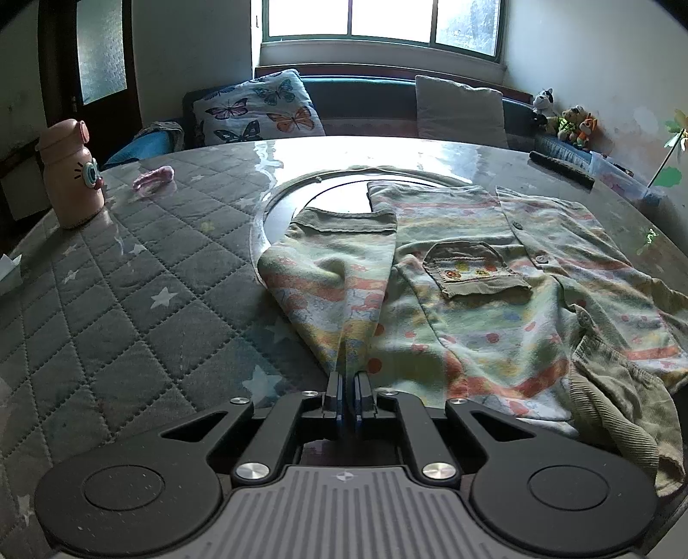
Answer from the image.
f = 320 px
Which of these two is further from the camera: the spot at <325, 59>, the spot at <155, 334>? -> The spot at <325, 59>
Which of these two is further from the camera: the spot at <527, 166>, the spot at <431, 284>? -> The spot at <527, 166>
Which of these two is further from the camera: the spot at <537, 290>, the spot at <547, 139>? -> The spot at <547, 139>
